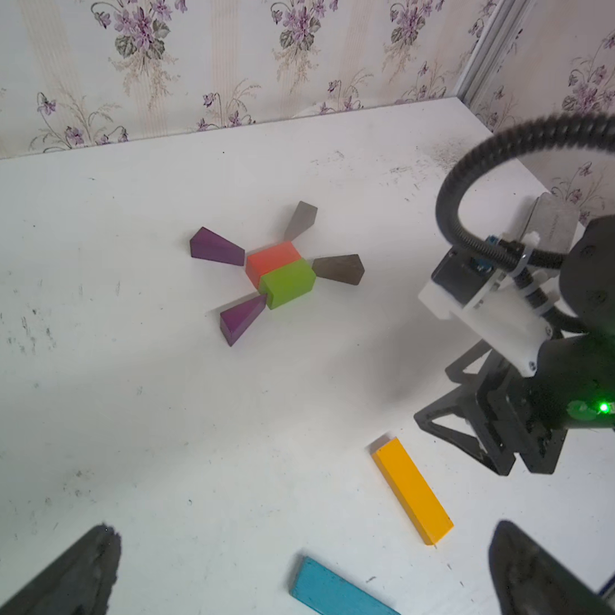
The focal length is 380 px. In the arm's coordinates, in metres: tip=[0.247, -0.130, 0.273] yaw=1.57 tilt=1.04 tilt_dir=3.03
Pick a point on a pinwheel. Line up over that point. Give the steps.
Pinwheel: pixel (278, 272)
Where the gripper would land: (247, 571)
Error right in the image ≈ 0.013 m
Error up in the image ≈ 0.275 m
Image right, in the arm's axes = (cos(yaw), sin(yaw)) = (cos(1.57), sin(1.57)) = (0.001, 1.000)
Image up, in the arm's axes = (-sin(yaw), cos(yaw)) = (-1.000, 0.001)
Move = error right × image right + error up × image up = 0.013 × (0.001, 1.000) + 0.275 × (-1.000, 0.001) = (-0.275, 0.013) m
Target = tip + move = (0.247, -0.130) + (-0.275, 0.013) = (-0.028, -0.117) m
Distance to move = √((-0.275)² + 0.013²) = 0.275 m
Lined up to begin with (within 0.02 m)? 0.275 ≥ 0.02, so no
